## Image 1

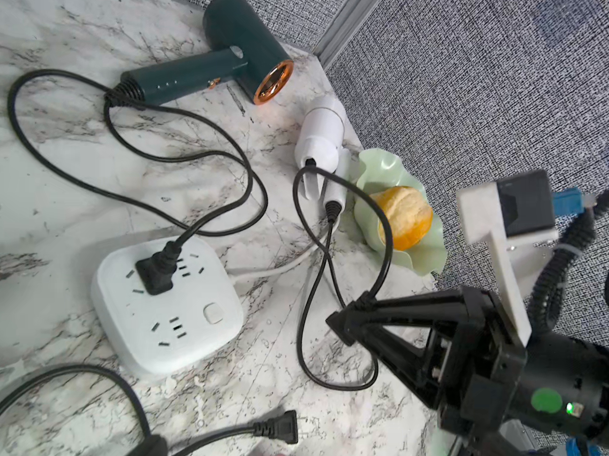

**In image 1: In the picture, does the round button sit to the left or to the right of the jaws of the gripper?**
Left.

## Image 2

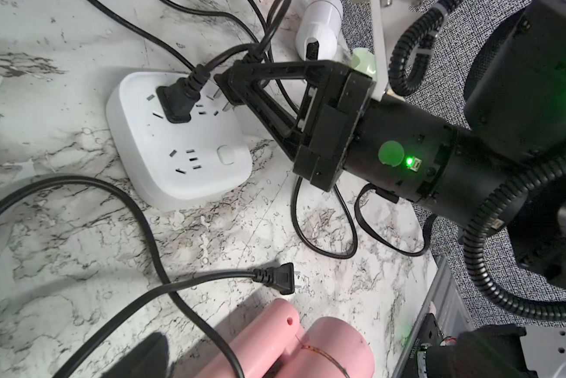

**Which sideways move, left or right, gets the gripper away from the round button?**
Left.

